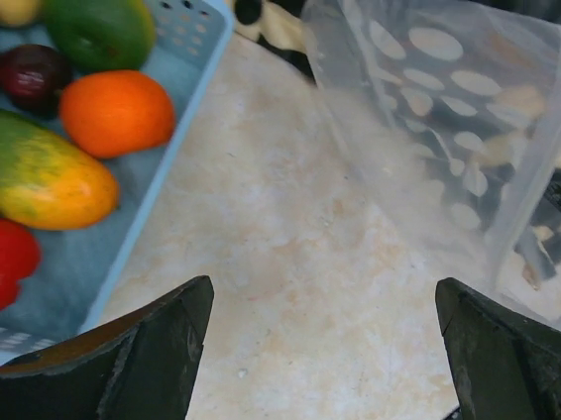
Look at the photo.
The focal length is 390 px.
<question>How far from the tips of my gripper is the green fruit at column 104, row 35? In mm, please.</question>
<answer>272mm</answer>
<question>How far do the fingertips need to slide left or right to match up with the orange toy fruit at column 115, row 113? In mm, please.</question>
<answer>left by 146mm</answer>
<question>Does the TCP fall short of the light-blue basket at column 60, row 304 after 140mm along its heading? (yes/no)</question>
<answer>no</answer>
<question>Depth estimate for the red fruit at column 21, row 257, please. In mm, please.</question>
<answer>249mm</answer>
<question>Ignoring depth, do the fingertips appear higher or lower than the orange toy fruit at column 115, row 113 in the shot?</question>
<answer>lower</answer>
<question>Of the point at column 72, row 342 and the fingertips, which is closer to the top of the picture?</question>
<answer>the fingertips</answer>
